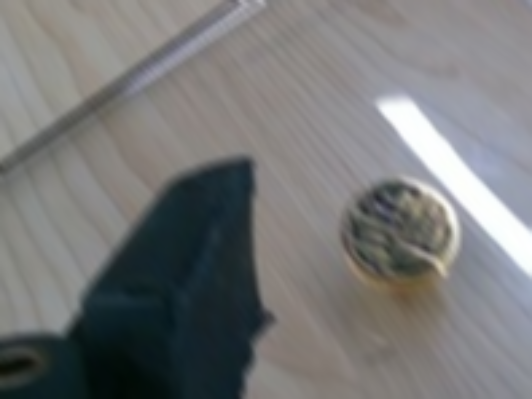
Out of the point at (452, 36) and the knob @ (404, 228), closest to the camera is the knob @ (404, 228).
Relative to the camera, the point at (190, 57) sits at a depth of 29.4 centimetres.
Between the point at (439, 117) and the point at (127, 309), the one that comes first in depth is the point at (127, 309).
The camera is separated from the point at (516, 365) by 21.3 centimetres.
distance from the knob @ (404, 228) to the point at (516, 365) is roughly 5.2 centimetres
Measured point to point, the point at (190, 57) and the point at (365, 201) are 11.0 centimetres apart.
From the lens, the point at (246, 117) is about 27.5 centimetres away.
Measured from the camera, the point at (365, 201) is 21.6 centimetres away.
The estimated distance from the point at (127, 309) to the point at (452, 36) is 23.4 centimetres.
